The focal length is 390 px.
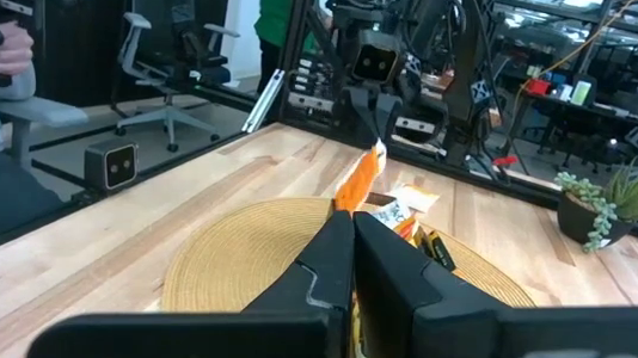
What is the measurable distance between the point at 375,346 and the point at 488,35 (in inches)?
25.62

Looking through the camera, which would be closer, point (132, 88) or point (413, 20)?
point (413, 20)

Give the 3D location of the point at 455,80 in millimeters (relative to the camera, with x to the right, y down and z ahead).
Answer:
(230, -166, 646)

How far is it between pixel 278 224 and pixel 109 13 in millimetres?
2932

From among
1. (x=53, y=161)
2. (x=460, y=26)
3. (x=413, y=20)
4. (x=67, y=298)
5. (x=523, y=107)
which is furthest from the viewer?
(x=523, y=107)

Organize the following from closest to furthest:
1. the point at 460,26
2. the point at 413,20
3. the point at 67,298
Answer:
1. the point at 67,298
2. the point at 413,20
3. the point at 460,26

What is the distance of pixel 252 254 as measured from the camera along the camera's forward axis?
38.8 centimetres

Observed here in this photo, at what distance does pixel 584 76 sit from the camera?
3.481 m

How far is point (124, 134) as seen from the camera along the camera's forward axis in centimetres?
279.7

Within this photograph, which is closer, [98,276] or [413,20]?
[98,276]

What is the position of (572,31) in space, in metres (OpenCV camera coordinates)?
(2.543, -1.477, 3.790)

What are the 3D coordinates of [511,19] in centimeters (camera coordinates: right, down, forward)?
(200.4, -165.6, 394.3)

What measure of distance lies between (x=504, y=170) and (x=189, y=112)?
288.3 cm

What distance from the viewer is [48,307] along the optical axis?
281 millimetres

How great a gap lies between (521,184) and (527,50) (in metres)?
3.905

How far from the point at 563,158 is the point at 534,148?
0.267 meters

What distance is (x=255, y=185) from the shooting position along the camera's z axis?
1.743 ft

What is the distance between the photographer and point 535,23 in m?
3.878

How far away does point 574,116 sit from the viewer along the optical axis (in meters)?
3.546

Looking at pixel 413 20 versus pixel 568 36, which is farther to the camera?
pixel 568 36

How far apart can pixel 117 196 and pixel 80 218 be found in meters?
0.056

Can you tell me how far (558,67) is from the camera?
3.691m

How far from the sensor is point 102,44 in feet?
9.019
